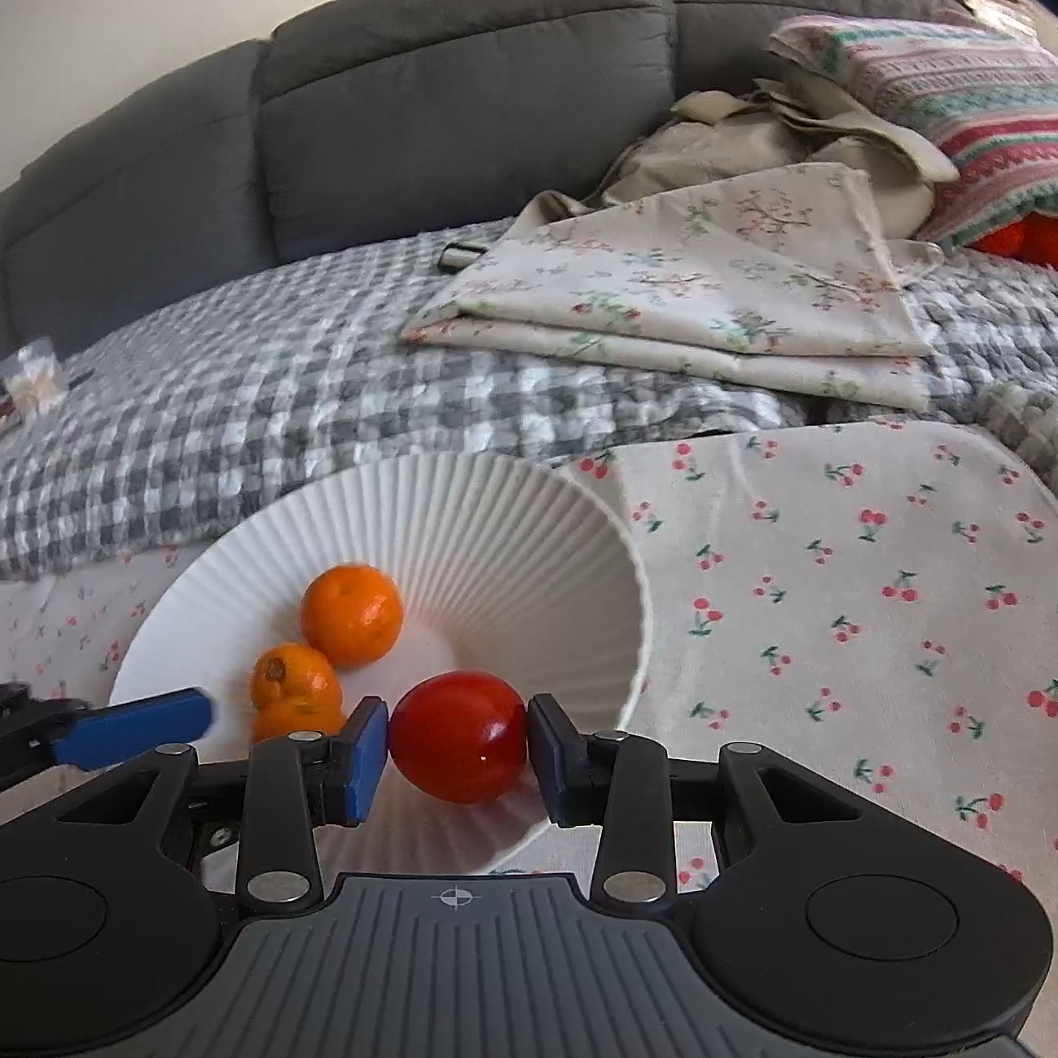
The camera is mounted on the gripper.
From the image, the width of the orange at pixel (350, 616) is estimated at 4.1 cm.
